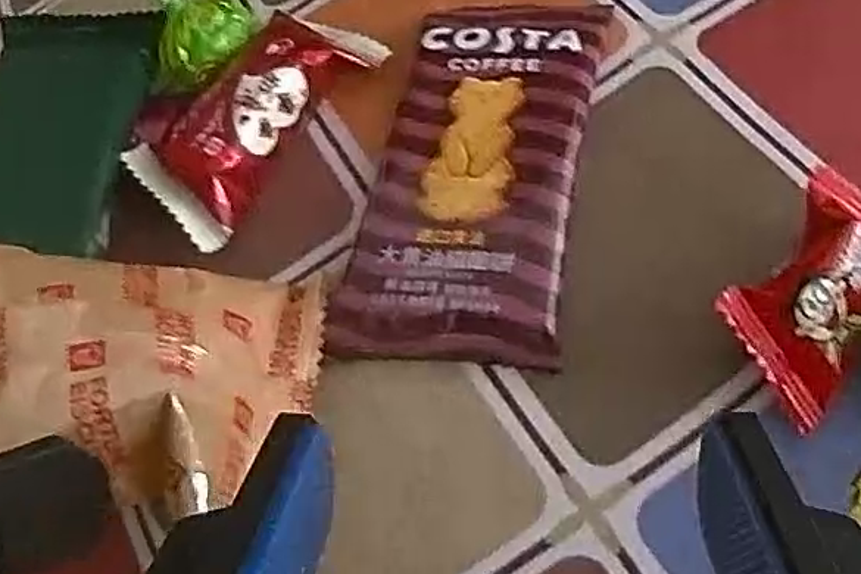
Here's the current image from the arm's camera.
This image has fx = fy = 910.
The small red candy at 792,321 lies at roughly 0.148m from the camera.
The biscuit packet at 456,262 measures 0.040m across.
